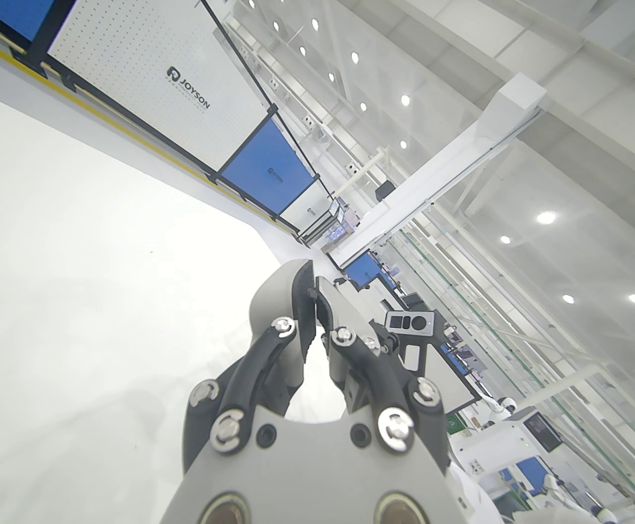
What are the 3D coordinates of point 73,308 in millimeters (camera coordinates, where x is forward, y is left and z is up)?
(191, 208, -28)

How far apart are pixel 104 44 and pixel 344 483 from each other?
2.188 metres

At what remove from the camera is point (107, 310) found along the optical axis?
215mm

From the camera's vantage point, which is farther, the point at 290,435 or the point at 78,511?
the point at 78,511

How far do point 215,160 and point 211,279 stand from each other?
7.462ft

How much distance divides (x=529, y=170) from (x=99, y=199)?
12.500 ft

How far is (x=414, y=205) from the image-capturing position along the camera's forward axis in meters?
2.824

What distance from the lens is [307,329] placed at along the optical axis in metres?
0.121

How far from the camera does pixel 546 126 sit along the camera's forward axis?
6.897ft

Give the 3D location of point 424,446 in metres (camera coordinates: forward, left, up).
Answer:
(0.058, -0.029, -0.044)

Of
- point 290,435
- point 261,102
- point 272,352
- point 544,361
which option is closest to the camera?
point 290,435

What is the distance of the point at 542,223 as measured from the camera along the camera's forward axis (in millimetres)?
2863

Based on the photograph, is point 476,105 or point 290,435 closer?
point 290,435

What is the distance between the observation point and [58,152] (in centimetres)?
27.1

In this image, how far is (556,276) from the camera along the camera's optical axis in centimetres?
320.8

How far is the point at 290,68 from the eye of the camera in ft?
15.223

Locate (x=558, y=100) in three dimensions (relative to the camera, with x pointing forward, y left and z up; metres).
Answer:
(1.775, -2.088, 1.493)

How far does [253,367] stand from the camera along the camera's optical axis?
3.08 inches

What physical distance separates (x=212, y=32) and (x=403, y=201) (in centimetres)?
242.7

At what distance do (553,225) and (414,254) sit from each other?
231.5cm

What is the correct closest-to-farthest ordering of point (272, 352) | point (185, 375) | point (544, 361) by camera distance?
point (272, 352) < point (185, 375) < point (544, 361)

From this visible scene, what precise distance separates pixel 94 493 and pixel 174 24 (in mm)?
2172

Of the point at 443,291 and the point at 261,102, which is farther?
the point at 443,291
